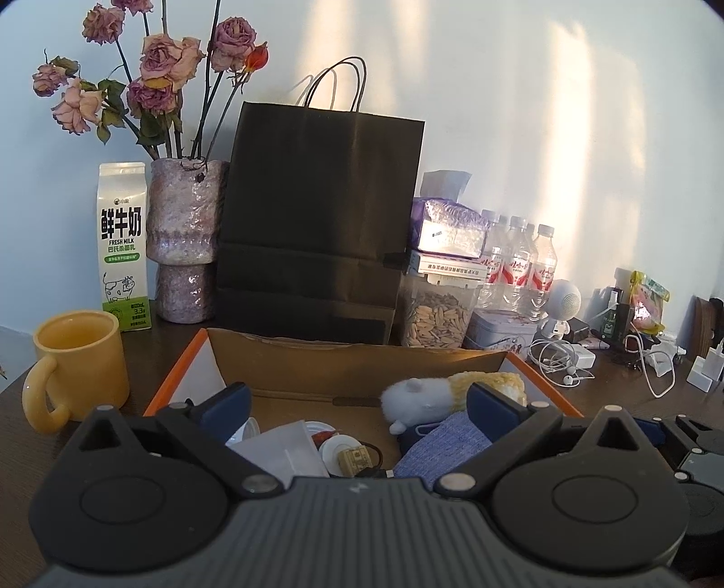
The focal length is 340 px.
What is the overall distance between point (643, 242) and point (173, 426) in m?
0.964

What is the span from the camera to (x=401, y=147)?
408 millimetres

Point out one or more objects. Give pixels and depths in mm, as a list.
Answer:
- yellow mug (82, 362): 208 mm
- small paper sheet (281, 448): 160 mm

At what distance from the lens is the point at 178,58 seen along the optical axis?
26.5cm

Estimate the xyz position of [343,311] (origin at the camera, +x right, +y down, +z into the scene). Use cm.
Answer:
(-2.3, 1.4, 47.2)

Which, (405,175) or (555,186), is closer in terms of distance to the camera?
(405,175)

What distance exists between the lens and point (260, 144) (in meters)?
0.400

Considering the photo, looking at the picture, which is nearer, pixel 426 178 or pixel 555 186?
pixel 426 178

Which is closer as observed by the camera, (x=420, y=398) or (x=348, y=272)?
(x=420, y=398)

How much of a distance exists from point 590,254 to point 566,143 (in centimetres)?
24.9

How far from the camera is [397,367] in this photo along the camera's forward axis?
337mm

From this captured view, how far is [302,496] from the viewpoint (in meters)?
0.055

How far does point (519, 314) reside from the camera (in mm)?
544

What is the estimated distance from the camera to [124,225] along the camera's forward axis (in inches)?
13.95

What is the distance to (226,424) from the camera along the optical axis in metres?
0.106

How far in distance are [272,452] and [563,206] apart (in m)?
0.677

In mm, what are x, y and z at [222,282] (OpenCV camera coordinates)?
(-191, -27, 446)

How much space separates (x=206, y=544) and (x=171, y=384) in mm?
200
